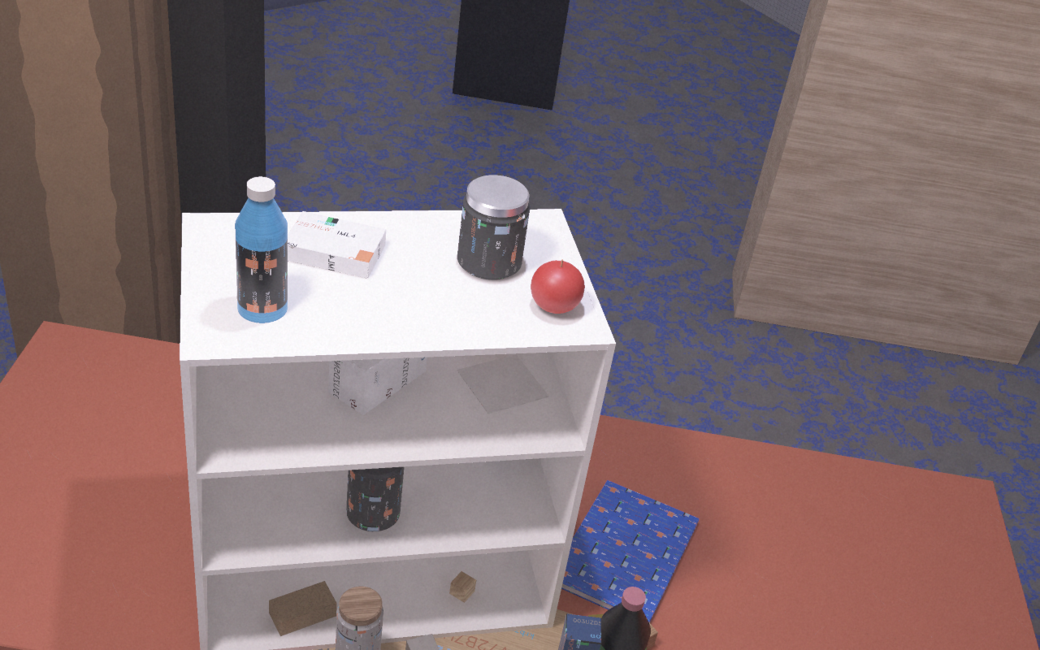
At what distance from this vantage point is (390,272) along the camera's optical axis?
1504mm

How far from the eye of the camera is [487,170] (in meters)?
4.017

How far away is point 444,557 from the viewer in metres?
1.853

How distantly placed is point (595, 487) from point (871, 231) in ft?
5.317

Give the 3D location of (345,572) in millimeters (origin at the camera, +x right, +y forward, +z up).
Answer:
(-261, 1808, -371)

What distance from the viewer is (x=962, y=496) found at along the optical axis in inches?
83.37

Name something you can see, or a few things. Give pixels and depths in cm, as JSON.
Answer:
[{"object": "book", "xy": [626, 548], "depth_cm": 191.2}]

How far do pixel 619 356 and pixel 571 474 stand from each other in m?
1.730

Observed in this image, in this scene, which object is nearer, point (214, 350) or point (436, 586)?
point (214, 350)

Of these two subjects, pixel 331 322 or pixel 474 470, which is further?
pixel 474 470

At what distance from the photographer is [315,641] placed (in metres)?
1.707

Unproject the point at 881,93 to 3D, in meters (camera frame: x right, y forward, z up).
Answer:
(0.916, 3.058, 0.586)

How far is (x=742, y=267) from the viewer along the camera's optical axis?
11.625ft

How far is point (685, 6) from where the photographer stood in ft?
17.321

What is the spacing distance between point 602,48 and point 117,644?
3648 millimetres

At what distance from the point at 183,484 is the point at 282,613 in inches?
13.17

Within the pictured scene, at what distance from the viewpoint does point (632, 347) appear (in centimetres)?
337.5

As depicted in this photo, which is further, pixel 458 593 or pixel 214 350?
pixel 458 593
